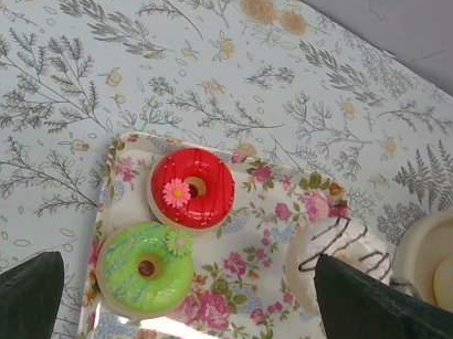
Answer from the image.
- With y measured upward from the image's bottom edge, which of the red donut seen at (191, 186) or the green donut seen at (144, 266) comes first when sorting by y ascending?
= the green donut
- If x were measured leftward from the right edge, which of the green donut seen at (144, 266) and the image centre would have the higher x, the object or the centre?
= the object
